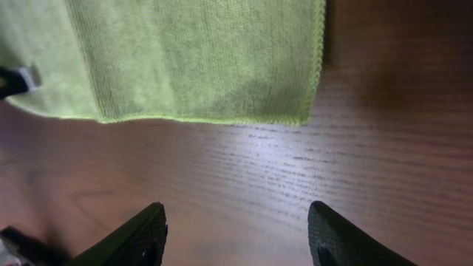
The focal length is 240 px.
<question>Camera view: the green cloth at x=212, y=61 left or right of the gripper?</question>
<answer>Left, I think.</answer>
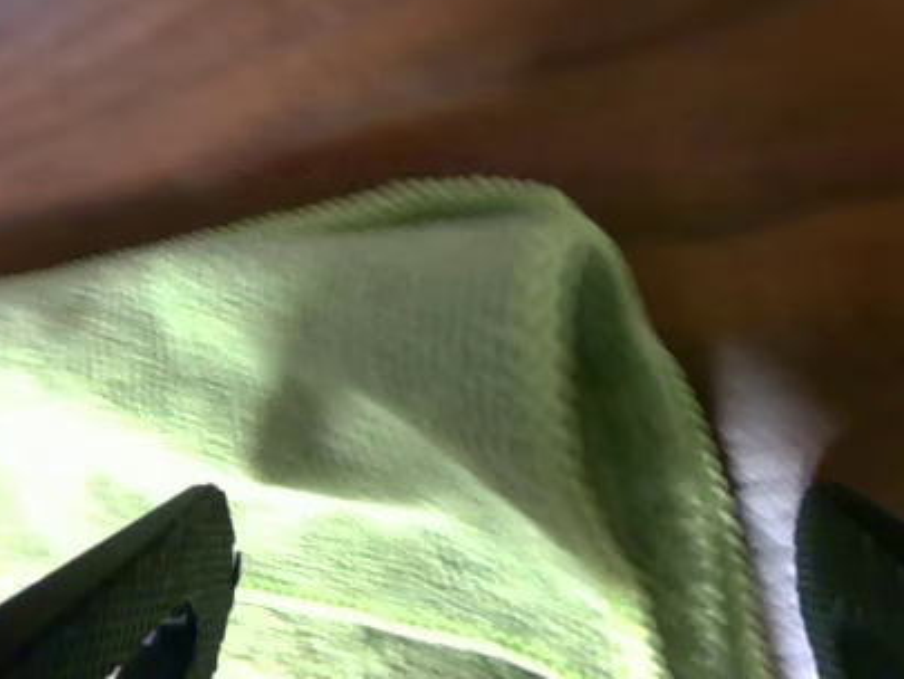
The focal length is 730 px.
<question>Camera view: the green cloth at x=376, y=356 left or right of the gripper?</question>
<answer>Left, I think.</answer>
